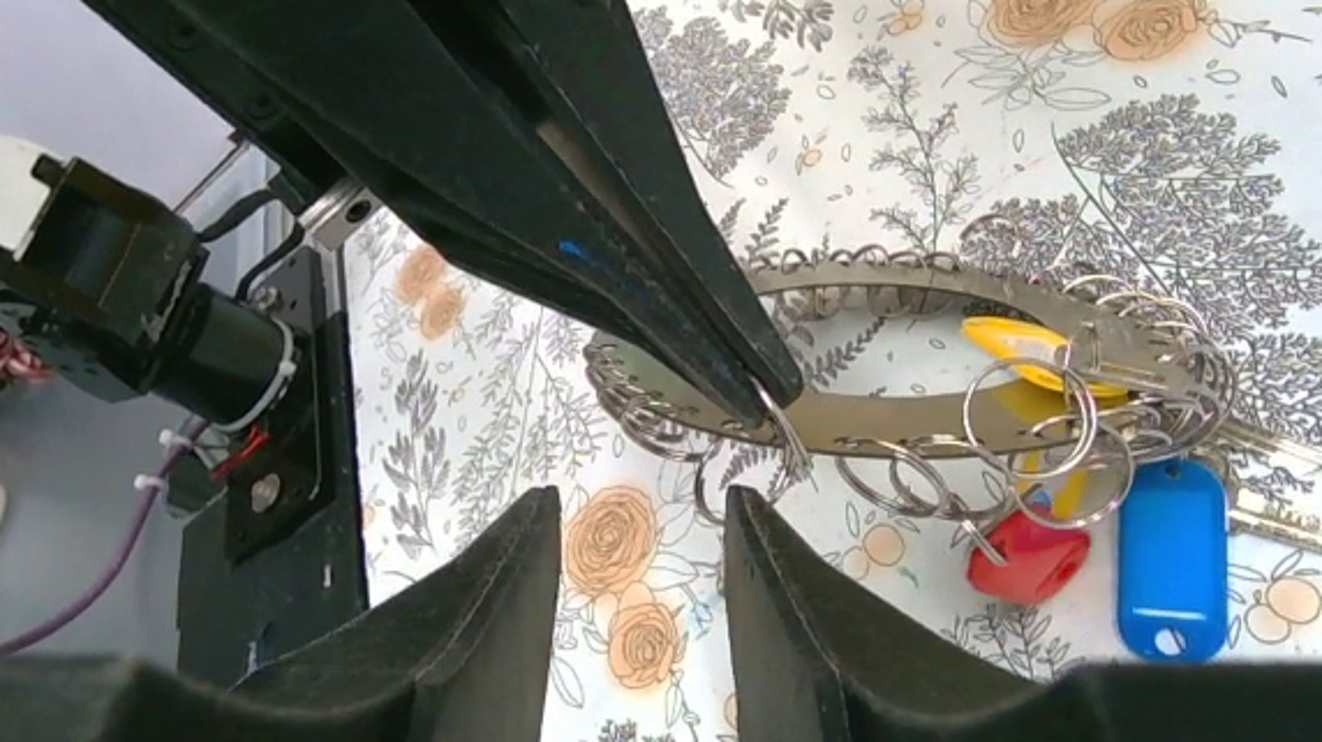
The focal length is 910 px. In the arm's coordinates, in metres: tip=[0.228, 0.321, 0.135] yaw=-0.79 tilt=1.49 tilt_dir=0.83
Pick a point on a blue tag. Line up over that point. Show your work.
Blue tag: at (1172, 514)
Spot straight below the gripper: (905, 691)
Offset right in the picture ≈ 0.071 m
Offset up in the picture ≈ 0.026 m
Picture right, in the arm's axes = (cos(yaw), sin(yaw)) = (cos(-0.79), sin(-0.79)) = (0.704, -0.710)
Picture up, in the arm's axes = (-sin(yaw), cos(yaw)) = (0.710, 0.704)
Move = offset right * picture right + offset up * picture up = 0.071 * (0.704, -0.710) + 0.026 * (0.710, 0.704) = (0.068, -0.032) m
New position = tip + move = (0.228, 0.321) + (0.068, -0.032) = (0.296, 0.289) m
Length of the move = sqrt(0.068^2 + (-0.032)^2) = 0.075 m
Already lined up (within 0.02 m)? 0.075 >= 0.02, so no
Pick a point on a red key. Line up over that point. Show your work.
Red key: at (1045, 555)
Spot straight below the gripper: (905, 691)
Offset right in the picture ≈ 0.045 m
Offset up in the picture ≈ 0.016 m
Picture right, in the arm's axes = (cos(yaw), sin(yaw)) = (cos(-0.79), sin(-0.79)) = (0.704, -0.710)
Picture up, in the arm's axes = (-sin(yaw), cos(yaw)) = (0.710, 0.704)
Move = offset right * picture right + offset up * picture up = 0.045 * (0.704, -0.710) + 0.016 * (0.710, 0.704) = (0.043, -0.021) m
New position = tip + move = (0.228, 0.321) + (0.043, -0.021) = (0.271, 0.300) m
Length of the move = sqrt(0.043^2 + (-0.021)^2) = 0.048 m
Already lined up (within 0.02 m)? 0.048 >= 0.02, so no
